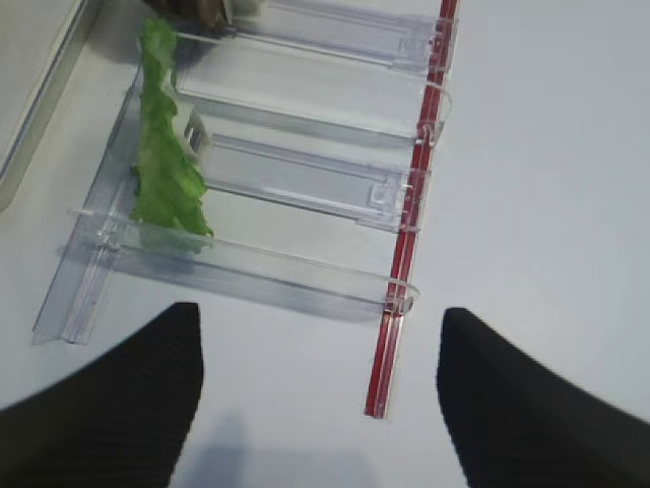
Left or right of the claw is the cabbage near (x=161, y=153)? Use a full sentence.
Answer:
The cabbage near (x=161, y=153) is positioned to the gripper's left.
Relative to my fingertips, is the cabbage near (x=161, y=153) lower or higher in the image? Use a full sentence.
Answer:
In the image, the cabbage near (x=161, y=153) appears higher than the fingertips.
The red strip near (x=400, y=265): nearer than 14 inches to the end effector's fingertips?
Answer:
yes
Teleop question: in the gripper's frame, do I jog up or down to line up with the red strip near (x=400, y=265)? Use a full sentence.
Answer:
To aim directly at the red strip near (x=400, y=265), the end effector must shift, in its own frame, down.
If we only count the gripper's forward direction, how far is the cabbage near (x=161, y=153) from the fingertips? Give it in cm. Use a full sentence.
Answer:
The approach-axis offset between the TCP and the cabbage near (x=161, y=153) is 11.2 centimeters.
